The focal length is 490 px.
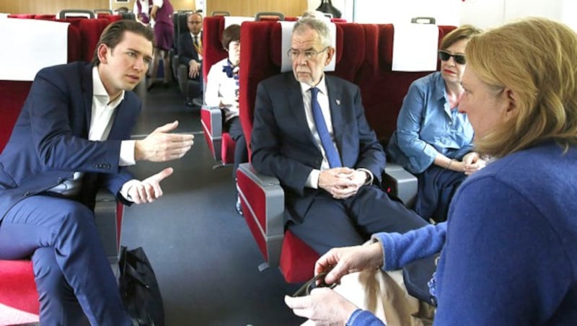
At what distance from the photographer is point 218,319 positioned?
1936 millimetres

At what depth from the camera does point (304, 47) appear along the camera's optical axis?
2.02 meters

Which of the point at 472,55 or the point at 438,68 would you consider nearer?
the point at 472,55

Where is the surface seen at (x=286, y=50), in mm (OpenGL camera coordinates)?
(-8, 489, -2133)

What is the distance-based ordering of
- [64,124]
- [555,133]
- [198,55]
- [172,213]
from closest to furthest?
[555,133], [64,124], [172,213], [198,55]

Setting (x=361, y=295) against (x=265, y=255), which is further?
(x=265, y=255)

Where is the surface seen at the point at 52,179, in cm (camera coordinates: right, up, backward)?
(-80, -6, -166)

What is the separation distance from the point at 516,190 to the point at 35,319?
4.73ft

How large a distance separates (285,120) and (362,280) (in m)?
1.05

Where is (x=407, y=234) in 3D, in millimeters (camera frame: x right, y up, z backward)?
(286, -170, -1175)

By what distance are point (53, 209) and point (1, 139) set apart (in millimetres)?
626

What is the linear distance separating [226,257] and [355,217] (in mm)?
822

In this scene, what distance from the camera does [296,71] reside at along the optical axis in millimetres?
2055

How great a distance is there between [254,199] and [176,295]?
0.58 metres

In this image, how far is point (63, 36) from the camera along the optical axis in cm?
188

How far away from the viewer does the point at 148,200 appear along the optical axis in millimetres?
1717

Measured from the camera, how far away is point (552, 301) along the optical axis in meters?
0.66

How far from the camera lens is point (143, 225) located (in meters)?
2.78

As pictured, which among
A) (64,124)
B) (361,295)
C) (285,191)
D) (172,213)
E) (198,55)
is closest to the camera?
(361,295)

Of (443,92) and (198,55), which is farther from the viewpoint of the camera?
(198,55)

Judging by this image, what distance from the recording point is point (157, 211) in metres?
2.97

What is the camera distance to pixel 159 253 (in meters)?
2.45

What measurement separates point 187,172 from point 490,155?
3124 millimetres
